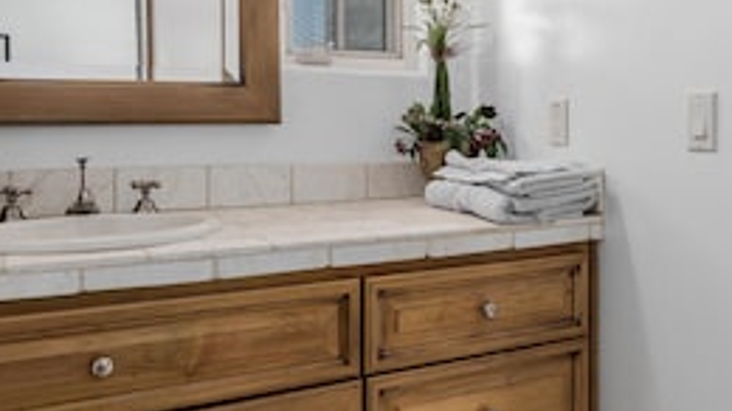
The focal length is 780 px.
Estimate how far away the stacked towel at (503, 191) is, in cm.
173.9
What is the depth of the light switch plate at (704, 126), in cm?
151.9
